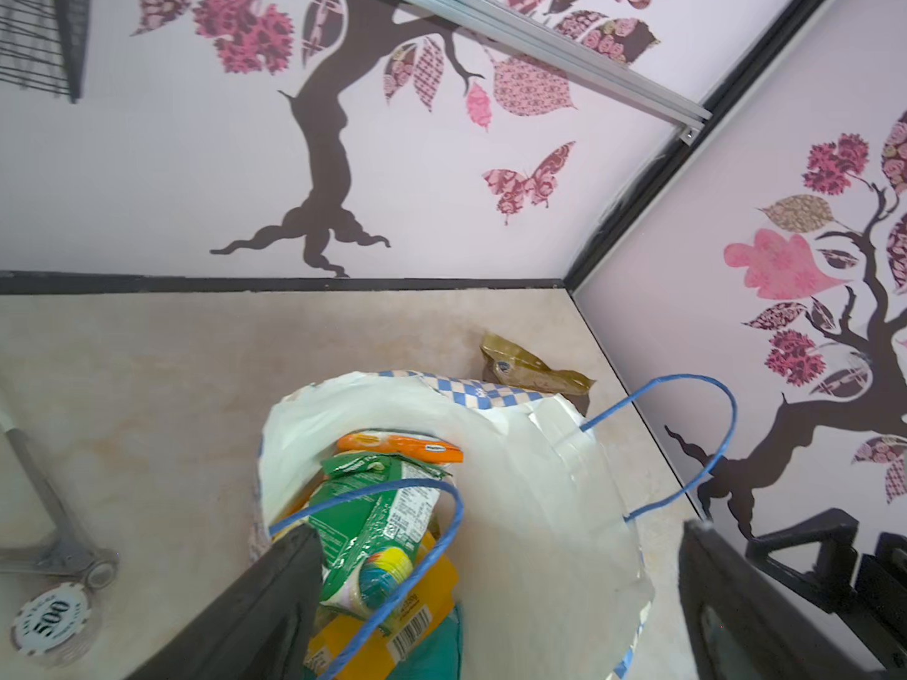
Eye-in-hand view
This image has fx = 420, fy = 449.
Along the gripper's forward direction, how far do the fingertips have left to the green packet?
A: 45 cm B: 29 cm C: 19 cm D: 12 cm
C: 19 cm
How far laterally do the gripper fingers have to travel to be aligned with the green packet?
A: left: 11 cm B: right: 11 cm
A: left: 11 cm
